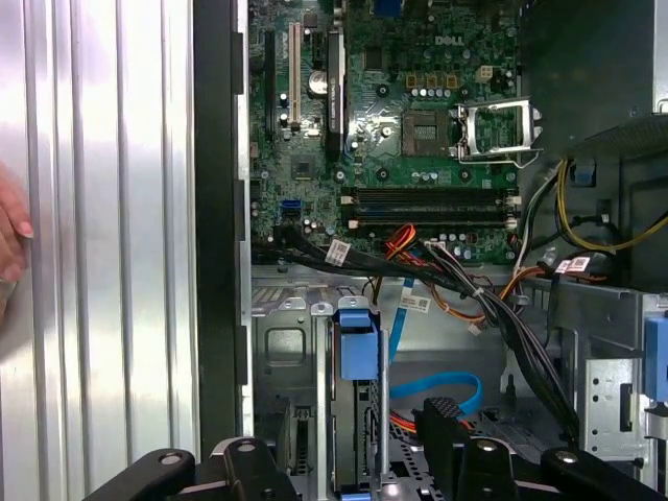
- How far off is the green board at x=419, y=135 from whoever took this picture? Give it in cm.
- About 37.2 cm
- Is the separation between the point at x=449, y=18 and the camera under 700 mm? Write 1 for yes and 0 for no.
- 1
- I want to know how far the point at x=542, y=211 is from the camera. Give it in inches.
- About 15.3 in
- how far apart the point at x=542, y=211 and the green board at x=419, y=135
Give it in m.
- About 0.138 m
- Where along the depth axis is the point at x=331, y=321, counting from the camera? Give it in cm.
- About 23.5 cm
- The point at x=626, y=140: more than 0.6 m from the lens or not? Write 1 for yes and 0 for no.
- 0
